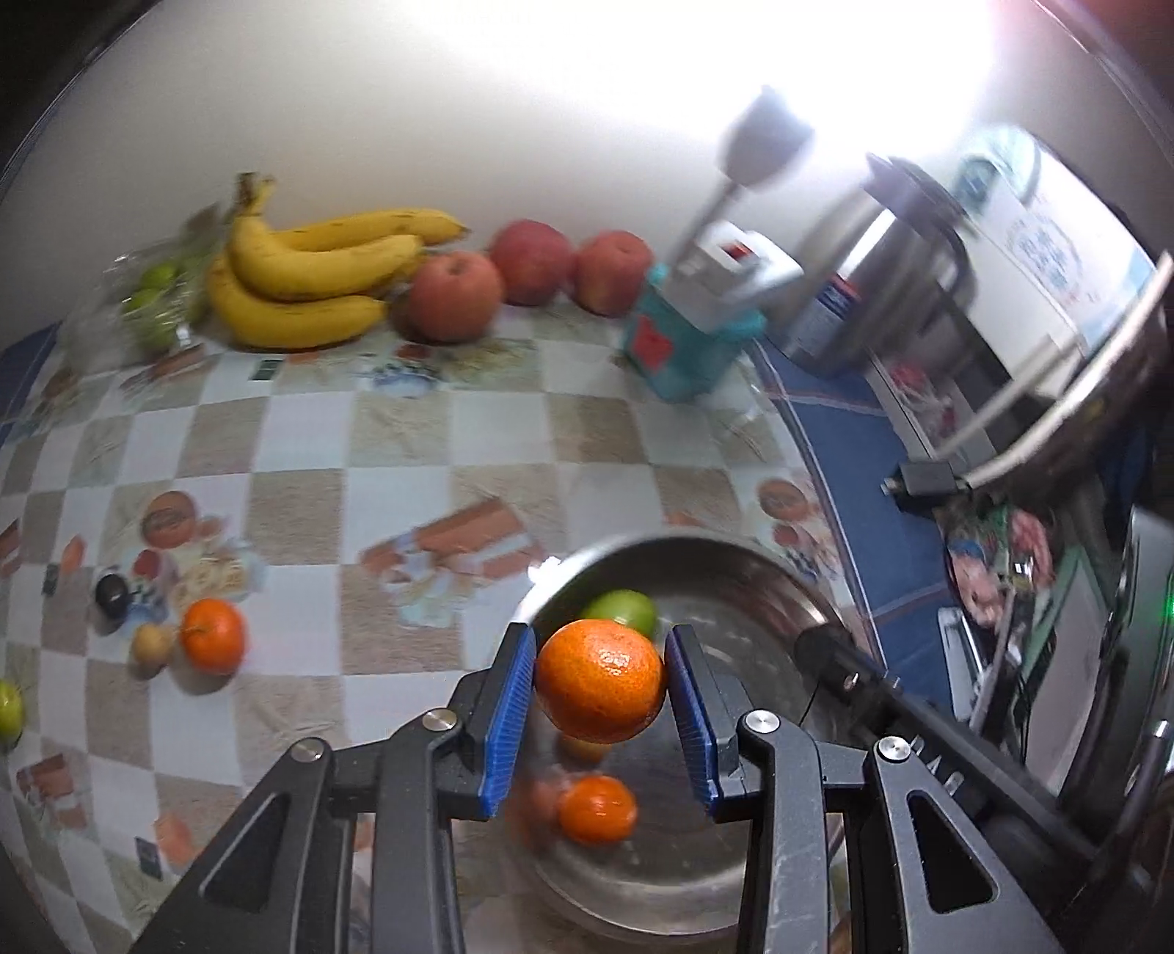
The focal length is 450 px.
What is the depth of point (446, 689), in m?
0.209
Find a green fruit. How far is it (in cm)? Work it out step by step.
Position in the image: (629, 607)
Edge pixels: (593, 600), (656, 618)
Size in the image = √((656 - 593)² + (618 - 600)²) = 66 px
Real size ≈ 3.3 cm
Distance from the camera = focal length · real size / size in the image = 450 · 3.3 / 66 = 22.5 cm
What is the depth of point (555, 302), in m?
0.376
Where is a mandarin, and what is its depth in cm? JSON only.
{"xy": [596, 674], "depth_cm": 10.1}
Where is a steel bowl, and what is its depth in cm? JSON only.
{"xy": [662, 886], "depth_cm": 18.1}
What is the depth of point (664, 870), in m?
0.188
